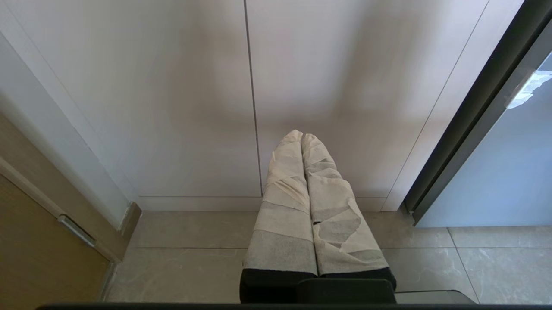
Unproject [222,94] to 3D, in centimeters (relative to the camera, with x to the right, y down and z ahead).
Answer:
(-13.2, -15.1, 69.8)

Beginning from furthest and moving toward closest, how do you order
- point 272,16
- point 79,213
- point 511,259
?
point 511,259 > point 79,213 > point 272,16

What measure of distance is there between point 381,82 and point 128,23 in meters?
0.559

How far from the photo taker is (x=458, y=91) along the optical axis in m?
0.696

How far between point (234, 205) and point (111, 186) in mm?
424

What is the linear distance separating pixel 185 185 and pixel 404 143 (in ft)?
2.368

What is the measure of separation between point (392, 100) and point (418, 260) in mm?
623

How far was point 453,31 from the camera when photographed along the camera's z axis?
582mm

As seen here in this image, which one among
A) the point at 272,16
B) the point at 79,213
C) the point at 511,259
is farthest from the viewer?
the point at 511,259

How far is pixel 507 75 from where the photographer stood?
627mm

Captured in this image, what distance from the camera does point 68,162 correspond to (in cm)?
73.8

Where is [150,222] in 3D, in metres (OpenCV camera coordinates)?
(-0.487, 0.254, 1.093)

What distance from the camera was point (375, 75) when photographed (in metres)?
0.659

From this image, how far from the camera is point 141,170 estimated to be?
0.916 meters

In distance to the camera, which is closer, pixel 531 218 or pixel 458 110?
pixel 458 110

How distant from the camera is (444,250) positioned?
1.023 m

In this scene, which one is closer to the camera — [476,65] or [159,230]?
[476,65]

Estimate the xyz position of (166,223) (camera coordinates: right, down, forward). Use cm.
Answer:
(-42.3, 25.8, 109.2)

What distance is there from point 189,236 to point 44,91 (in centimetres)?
63.8

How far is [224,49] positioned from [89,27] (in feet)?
0.869

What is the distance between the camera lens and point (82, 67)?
63.1cm

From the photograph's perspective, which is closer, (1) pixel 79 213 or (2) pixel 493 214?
(1) pixel 79 213

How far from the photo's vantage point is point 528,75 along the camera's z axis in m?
0.572
